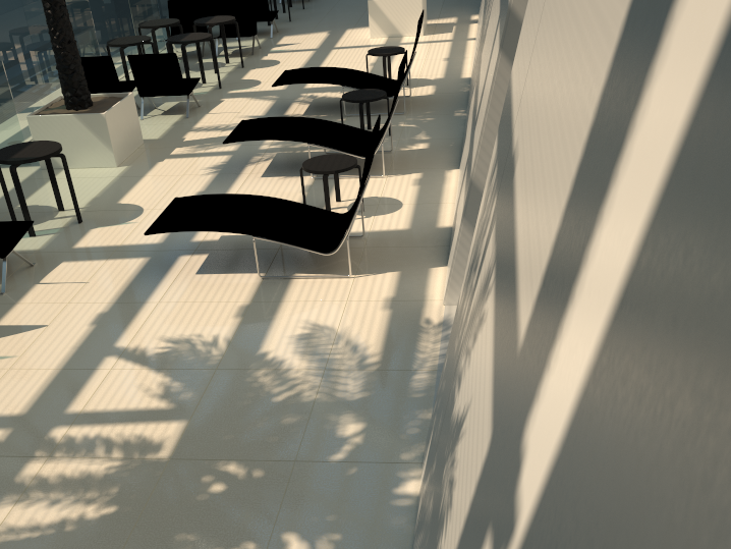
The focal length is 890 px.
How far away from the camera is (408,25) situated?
57.4ft

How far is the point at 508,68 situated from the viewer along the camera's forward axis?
21.3 feet

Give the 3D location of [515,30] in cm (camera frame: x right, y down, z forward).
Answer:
(102, -161, 639)

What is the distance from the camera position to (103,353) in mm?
6950

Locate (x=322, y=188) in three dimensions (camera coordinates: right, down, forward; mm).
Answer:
(-474, -913, 10128)

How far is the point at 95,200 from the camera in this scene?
1032 centimetres

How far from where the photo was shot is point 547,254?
196cm

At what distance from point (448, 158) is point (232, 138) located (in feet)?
8.19

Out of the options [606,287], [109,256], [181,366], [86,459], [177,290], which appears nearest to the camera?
[606,287]

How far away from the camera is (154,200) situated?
10.2 m

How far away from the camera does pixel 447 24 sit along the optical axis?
723 inches

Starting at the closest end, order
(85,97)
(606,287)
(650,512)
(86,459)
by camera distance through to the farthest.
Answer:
(650,512) → (606,287) → (86,459) → (85,97)

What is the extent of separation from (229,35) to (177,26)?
1.00 m

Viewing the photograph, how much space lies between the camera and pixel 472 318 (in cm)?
371

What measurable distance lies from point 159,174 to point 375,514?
7.05 metres

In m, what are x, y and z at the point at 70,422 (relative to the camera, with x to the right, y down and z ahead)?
(-2.03, 1.01, 6.07)

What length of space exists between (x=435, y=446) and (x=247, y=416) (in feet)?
6.28

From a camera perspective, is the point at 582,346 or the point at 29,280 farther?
the point at 29,280

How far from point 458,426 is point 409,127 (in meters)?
9.11

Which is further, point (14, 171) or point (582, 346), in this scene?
point (14, 171)

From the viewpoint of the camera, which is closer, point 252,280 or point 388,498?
point 388,498

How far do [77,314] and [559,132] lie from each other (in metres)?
6.19

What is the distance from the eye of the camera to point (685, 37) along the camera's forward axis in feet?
3.84
